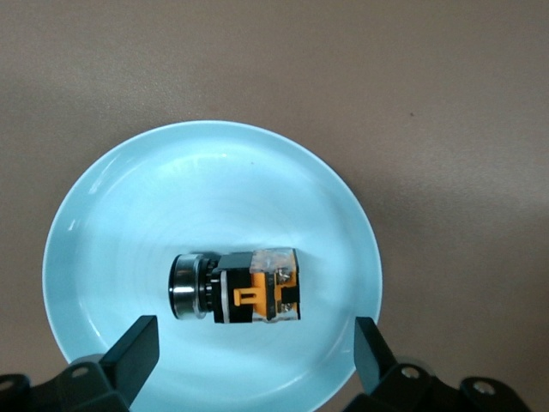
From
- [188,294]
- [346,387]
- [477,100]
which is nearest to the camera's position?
[188,294]

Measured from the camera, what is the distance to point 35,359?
0.675ft

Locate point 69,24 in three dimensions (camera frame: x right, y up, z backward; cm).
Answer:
(-11.0, 9.8, -17.5)

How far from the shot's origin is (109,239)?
0.19 m

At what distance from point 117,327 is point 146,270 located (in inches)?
1.58

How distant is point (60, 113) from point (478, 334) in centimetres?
28.5

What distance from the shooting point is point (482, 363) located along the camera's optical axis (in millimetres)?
216

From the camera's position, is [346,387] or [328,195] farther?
[346,387]

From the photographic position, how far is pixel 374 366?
119mm

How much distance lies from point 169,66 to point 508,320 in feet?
0.84

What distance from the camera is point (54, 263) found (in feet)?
0.59

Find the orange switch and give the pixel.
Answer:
[244,292]

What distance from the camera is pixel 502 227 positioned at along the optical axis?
7.93 inches

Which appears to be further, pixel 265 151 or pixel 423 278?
pixel 423 278

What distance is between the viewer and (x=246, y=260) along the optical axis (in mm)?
175

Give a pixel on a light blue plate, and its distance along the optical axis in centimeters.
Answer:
(129, 189), 18.4 centimeters

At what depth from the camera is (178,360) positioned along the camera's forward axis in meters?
0.20

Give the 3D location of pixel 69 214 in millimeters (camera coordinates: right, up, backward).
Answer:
(-111, -2, -176)

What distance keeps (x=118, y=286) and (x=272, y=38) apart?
16.6 centimetres
